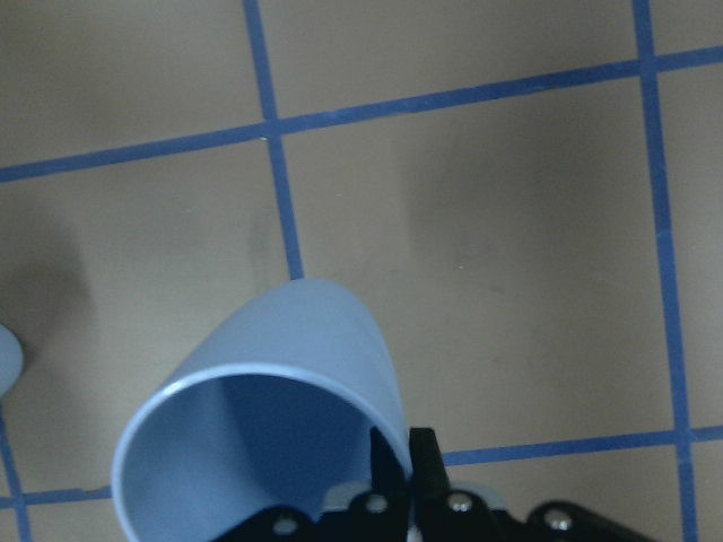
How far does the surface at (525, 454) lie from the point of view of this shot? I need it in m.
It's about 0.356 m away.

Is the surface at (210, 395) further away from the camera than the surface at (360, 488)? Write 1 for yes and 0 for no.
1

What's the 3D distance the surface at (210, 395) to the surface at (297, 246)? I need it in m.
About 0.178 m apart.

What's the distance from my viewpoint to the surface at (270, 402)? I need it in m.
Roughly 0.210 m.

